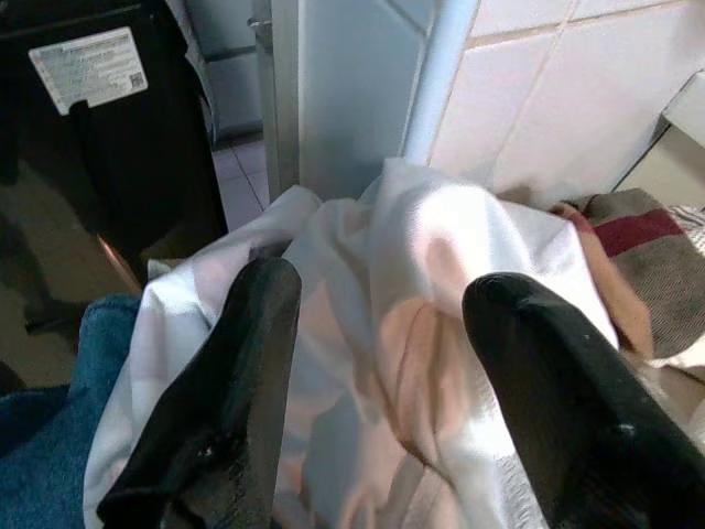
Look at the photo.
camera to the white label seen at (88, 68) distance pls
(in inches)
13
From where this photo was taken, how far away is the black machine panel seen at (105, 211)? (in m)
0.46
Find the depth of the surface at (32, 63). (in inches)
12
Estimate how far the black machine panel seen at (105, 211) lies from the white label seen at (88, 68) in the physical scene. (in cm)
17
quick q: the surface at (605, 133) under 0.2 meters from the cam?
Nope
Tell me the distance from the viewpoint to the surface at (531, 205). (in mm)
300
